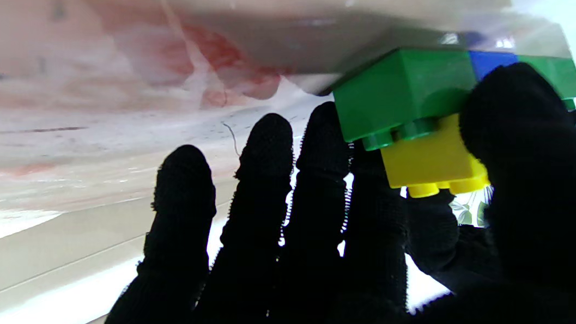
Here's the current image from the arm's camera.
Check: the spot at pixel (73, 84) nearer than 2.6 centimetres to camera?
No.
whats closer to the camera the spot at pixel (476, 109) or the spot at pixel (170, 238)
The spot at pixel (476, 109).
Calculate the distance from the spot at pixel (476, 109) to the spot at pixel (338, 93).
Around 4.4 centimetres.
